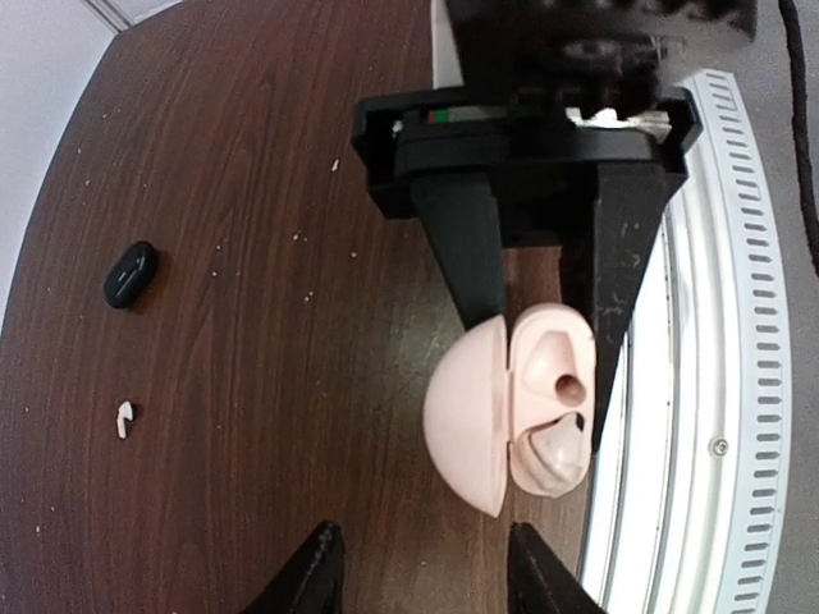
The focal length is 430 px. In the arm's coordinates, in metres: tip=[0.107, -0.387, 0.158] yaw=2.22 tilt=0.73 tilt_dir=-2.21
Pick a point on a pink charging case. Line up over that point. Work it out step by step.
Pink charging case: at (504, 409)
Going straight down, the gripper lands at: (486, 480)
Offset right in the picture ≈ 0.019 m
Offset up in the picture ≈ 0.032 m
Picture right, in the arm's axes = (cos(yaw), sin(yaw)) = (cos(2.22), sin(2.22)) = (-0.605, 0.797)
Picture up, in the arm's axes = (-sin(yaw), cos(yaw)) = (-0.797, -0.605)
Move = offset right × picture right + offset up × picture up = 0.019 × (-0.605, 0.797) + 0.032 × (-0.797, -0.605) = (-0.037, -0.004) m
Goal = tip + move = (0.107, -0.387) + (-0.037, -0.004) = (0.070, -0.391) m
Length of the move = √((-0.037)² + (-0.004)²) = 0.037 m
Lined up before the move (within 0.02 m)? 0.037 ≥ 0.02, so no
